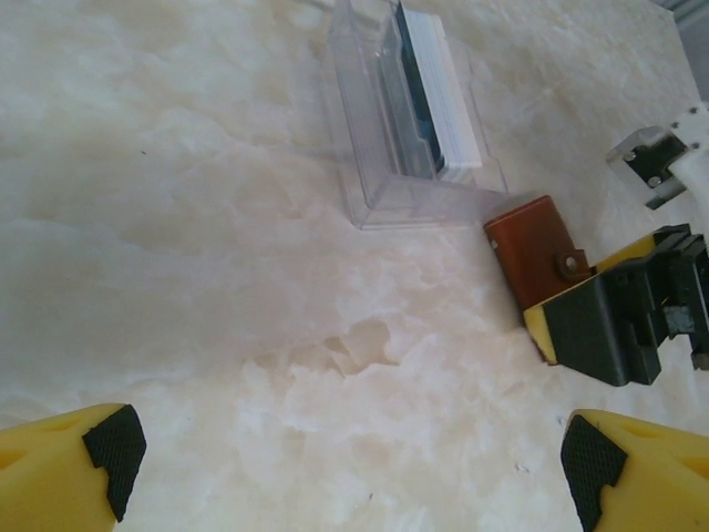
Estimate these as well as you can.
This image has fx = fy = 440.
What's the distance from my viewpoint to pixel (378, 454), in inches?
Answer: around 8.5 in
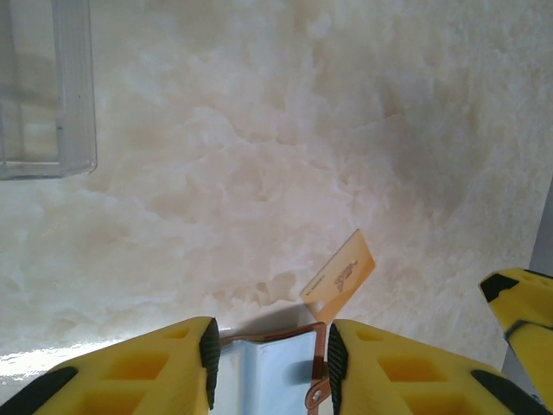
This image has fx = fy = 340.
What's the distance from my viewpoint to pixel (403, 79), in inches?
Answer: around 12.6 in
